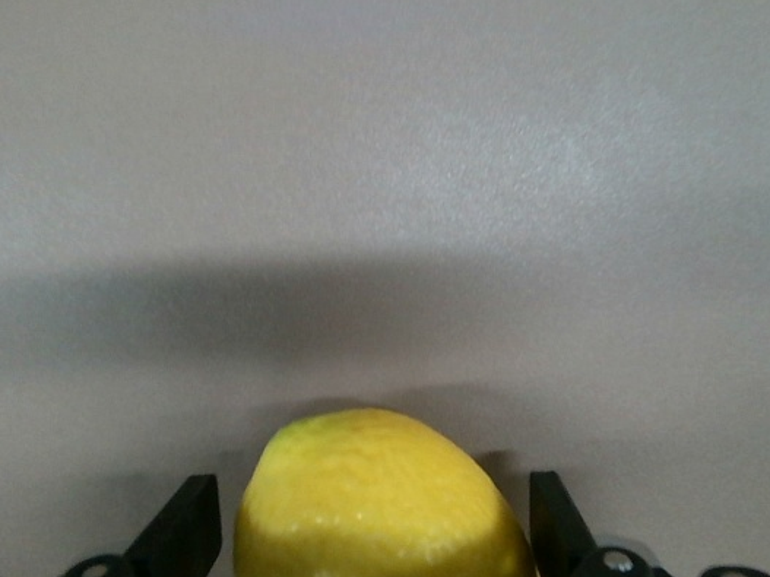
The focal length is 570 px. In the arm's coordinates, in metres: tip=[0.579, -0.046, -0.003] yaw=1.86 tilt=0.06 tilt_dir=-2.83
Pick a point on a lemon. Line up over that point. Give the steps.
Lemon: at (380, 520)
Where the gripper would land: (375, 485)
Offset right in the picture ≈ 0.003 m
Offset up in the picture ≈ 0.012 m, ignoring height (the point only appears below the landing spot because of the viewpoint)
Picture right, in the arm's axes = (cos(yaw), sin(yaw)) = (cos(1.86), sin(1.86)) = (-0.285, 0.958)
Picture up, in the arm's axes = (-sin(yaw), cos(yaw)) = (-0.958, -0.285)
Move = offset right × picture right + offset up × picture up = 0.003 × (-0.285, 0.958) + 0.012 × (-0.958, -0.285) = (-0.012, -0.001) m
New position = tip + move = (0.579, -0.046) + (-0.012, -0.001) = (0.567, -0.047) m
Length of the move = √((-0.012)² + (-0.001)²) = 0.012 m
Lined up before moving (within 0.02 m)? 0.012 < 0.02, so yes
